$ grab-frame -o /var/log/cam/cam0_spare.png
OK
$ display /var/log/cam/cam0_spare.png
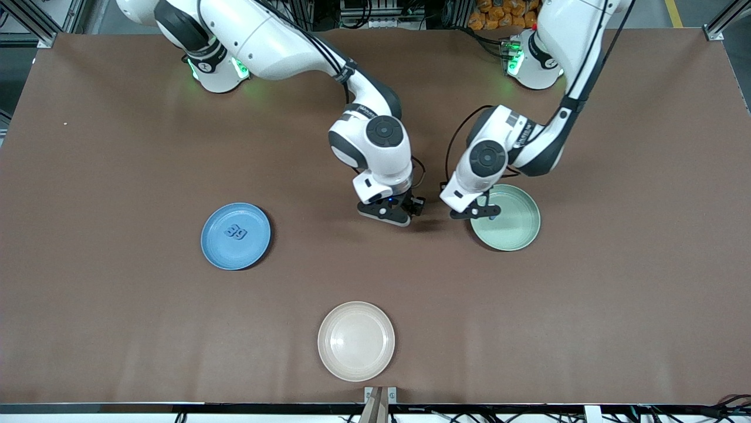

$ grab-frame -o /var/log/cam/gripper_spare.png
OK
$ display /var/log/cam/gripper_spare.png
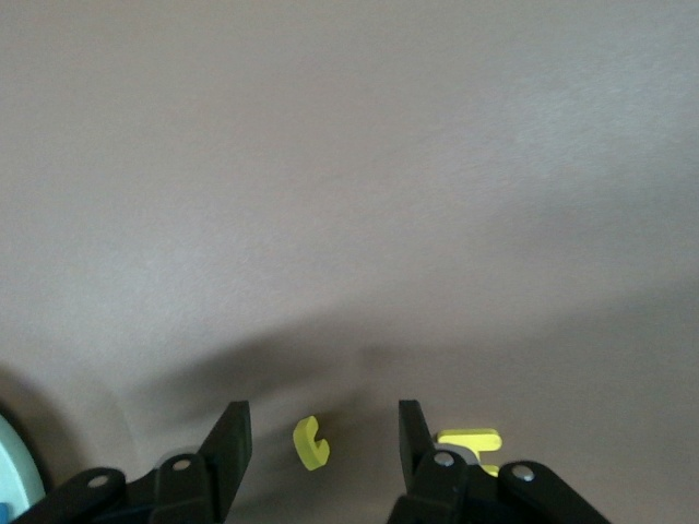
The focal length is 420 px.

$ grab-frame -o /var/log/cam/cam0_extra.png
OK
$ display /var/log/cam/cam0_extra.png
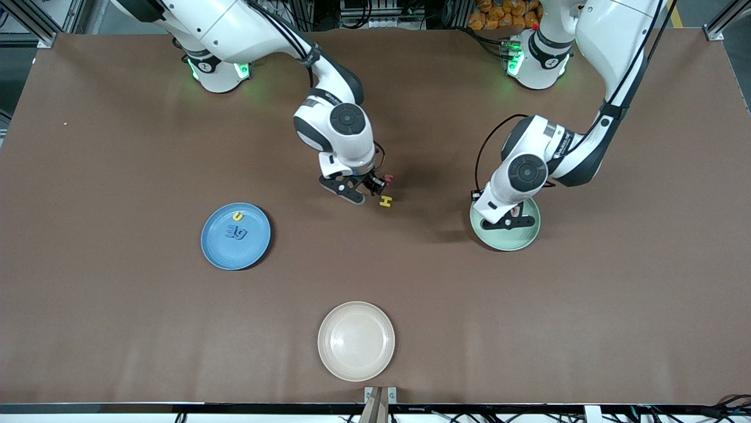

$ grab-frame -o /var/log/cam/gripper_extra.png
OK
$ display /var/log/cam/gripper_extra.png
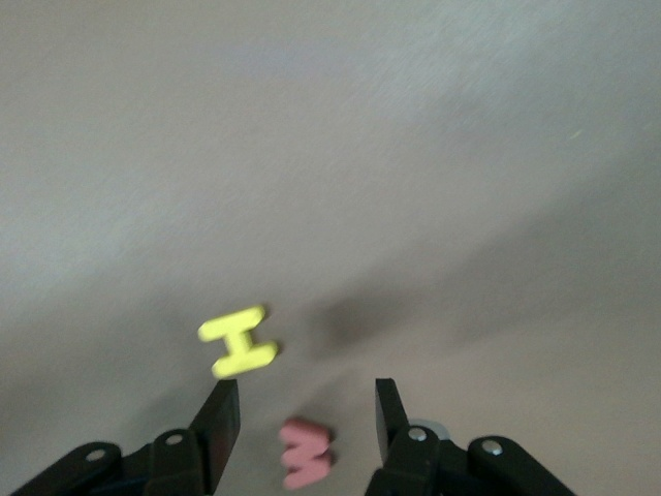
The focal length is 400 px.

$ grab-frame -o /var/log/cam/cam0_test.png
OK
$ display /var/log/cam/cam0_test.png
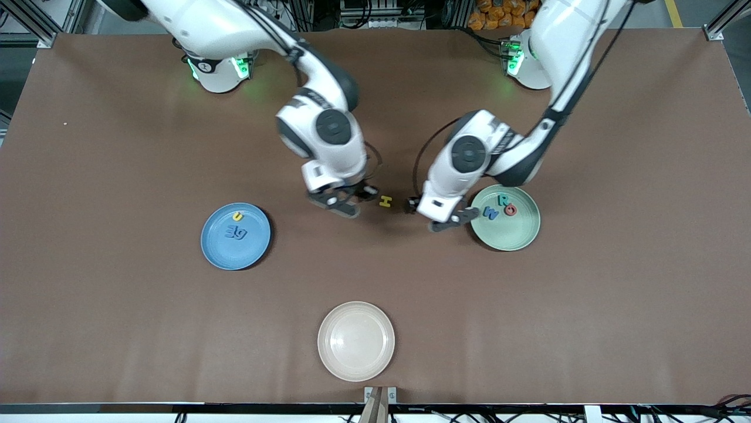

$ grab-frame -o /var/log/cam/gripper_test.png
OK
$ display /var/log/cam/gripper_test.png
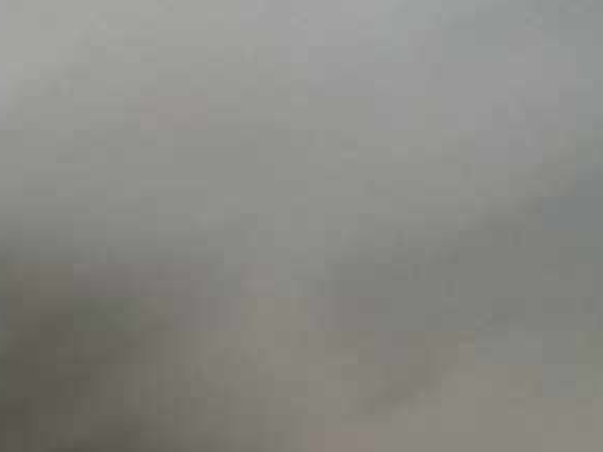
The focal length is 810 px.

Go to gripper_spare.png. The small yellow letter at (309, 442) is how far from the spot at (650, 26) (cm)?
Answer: 27.1cm
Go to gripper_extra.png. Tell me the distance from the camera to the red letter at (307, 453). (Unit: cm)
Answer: 21.0cm
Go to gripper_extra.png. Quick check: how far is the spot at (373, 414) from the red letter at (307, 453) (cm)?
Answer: 4.1cm
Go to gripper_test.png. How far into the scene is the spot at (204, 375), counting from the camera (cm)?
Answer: 28.1cm
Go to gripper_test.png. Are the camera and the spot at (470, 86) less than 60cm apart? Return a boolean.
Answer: True
